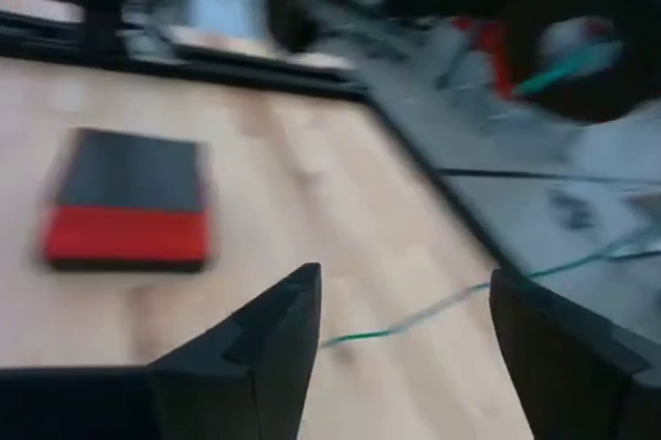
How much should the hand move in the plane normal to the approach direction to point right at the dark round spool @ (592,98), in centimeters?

right: 8 and up: 4

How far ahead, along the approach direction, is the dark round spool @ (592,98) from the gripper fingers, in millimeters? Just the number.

77

